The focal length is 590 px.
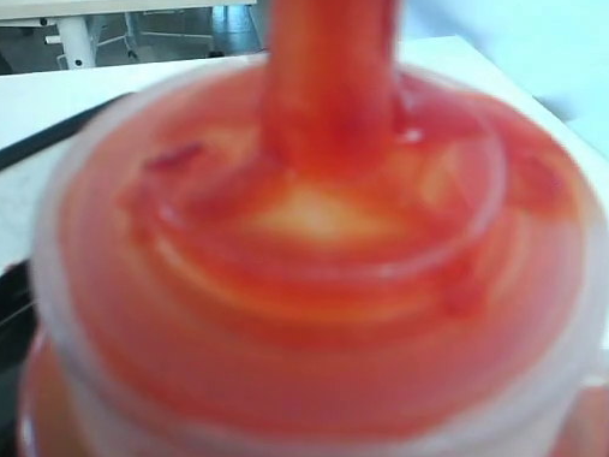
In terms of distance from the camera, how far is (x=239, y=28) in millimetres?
2592

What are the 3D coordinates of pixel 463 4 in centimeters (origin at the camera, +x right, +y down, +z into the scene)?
(22.6, -32.0, 83.9)

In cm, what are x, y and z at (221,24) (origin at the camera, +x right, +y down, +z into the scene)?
(-37.3, -91.6, 263.0)

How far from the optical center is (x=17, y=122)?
67.6 centimetres

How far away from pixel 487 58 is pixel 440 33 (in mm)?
134

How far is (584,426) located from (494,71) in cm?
74.2

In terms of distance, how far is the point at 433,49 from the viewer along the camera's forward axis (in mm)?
834

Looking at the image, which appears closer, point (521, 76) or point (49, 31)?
point (521, 76)

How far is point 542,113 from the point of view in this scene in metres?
0.68

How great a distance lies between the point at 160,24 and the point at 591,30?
2.24m

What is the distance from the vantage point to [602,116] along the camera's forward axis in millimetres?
608

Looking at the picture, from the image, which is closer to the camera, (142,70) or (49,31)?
(142,70)

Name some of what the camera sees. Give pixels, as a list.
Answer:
- red-stained nozzle (332, 47)

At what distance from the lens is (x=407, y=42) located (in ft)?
2.82

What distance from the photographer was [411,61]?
0.80 m

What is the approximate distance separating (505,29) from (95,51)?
0.81m

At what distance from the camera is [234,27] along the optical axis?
260.5 centimetres

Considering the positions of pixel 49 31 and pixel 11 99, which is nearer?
pixel 11 99
